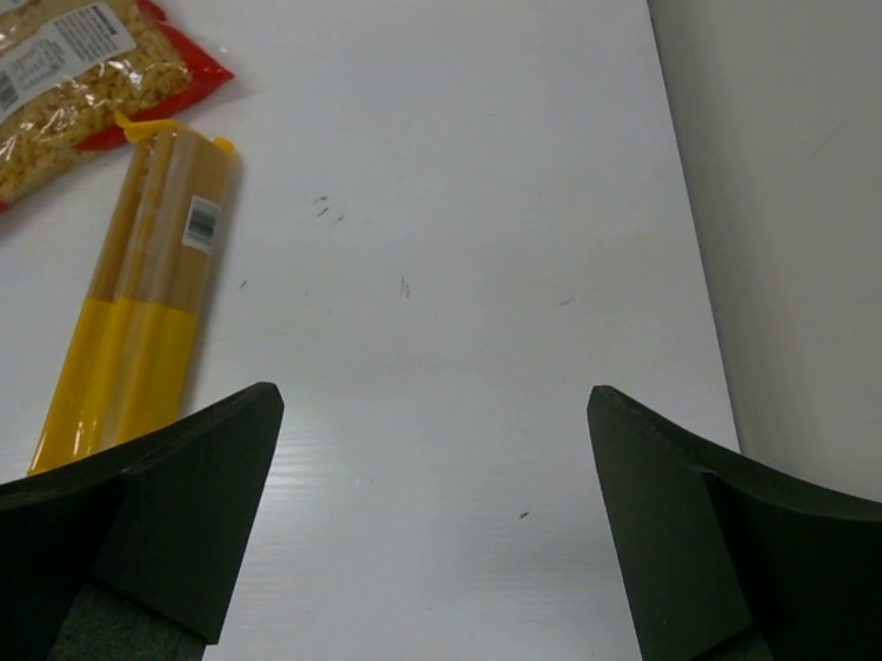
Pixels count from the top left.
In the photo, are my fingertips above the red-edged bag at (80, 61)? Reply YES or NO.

NO.

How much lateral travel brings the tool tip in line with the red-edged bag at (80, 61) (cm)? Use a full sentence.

The side-to-side move that centers the gripper on the red-edged bag at (80, 61) is 26.1 cm to the left.

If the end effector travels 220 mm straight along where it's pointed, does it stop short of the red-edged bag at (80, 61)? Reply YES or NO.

YES

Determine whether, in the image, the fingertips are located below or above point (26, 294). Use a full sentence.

The fingertips appear below point (26, 294) in the image.

